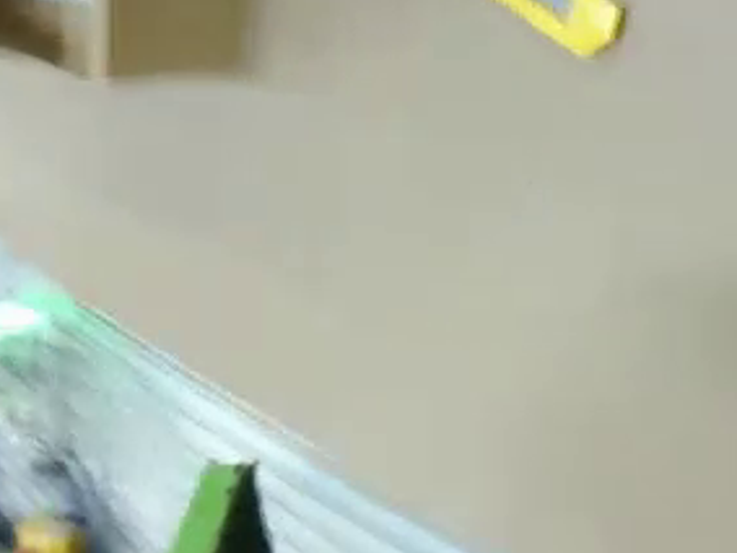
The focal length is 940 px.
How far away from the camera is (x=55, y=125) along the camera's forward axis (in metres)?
0.585

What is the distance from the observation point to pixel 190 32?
0.414 meters

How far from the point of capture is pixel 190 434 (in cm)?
81.5

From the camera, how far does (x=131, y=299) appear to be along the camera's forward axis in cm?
56.1

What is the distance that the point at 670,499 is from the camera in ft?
1.104

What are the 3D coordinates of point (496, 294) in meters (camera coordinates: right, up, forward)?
(0.051, -0.007, 0.370)

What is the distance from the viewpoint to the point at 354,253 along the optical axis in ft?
1.377

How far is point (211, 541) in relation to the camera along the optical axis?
12.2cm

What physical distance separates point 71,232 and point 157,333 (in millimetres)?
104

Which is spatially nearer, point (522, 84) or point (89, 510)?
point (522, 84)

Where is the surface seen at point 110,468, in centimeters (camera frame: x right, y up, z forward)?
(-26.6, -19.8, 92.9)

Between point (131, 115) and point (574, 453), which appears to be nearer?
point (574, 453)

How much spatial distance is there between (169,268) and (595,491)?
27.6 cm

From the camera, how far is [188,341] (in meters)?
0.527

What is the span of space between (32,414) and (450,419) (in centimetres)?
67.9

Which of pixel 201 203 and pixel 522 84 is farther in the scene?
pixel 201 203

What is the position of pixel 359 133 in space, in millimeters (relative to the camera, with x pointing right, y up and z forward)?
(-4, 61, 402)

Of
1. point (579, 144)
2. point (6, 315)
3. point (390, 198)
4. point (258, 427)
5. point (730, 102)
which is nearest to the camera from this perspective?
point (730, 102)

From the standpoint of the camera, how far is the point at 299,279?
1.474 ft

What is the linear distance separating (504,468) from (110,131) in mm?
308

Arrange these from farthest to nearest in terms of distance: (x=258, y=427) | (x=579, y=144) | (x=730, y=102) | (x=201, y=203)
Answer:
1. (x=258, y=427)
2. (x=201, y=203)
3. (x=579, y=144)
4. (x=730, y=102)

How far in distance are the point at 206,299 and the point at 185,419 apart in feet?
1.100

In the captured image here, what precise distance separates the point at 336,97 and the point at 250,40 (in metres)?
0.063
